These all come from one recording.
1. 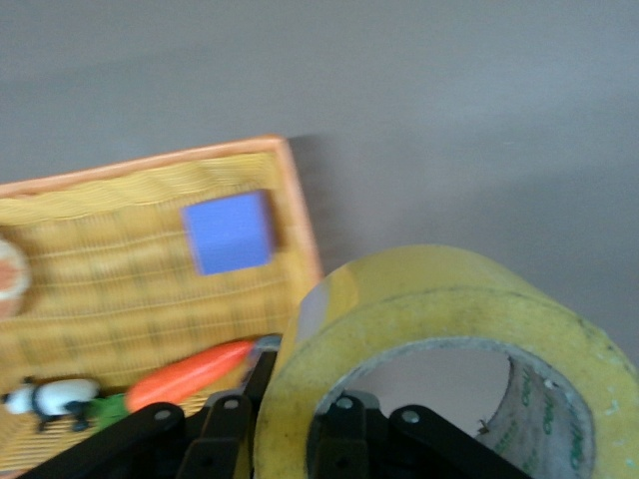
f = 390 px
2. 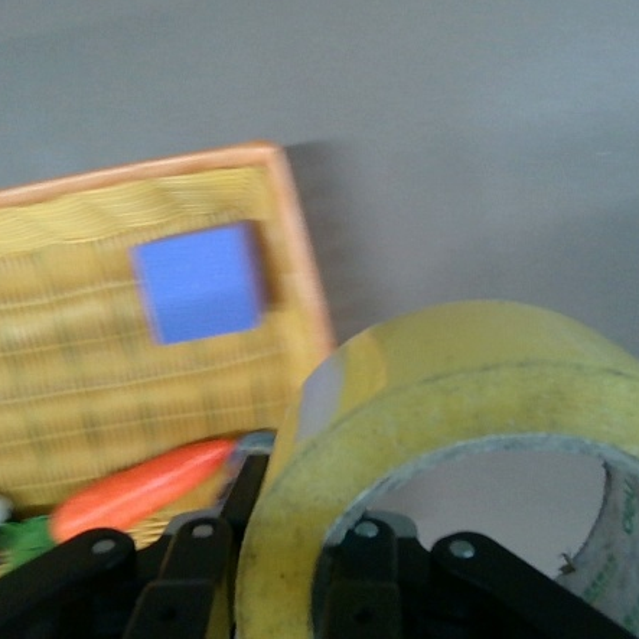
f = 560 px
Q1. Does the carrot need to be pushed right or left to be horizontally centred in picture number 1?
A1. Right

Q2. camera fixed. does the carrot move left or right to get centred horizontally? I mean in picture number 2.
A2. Right

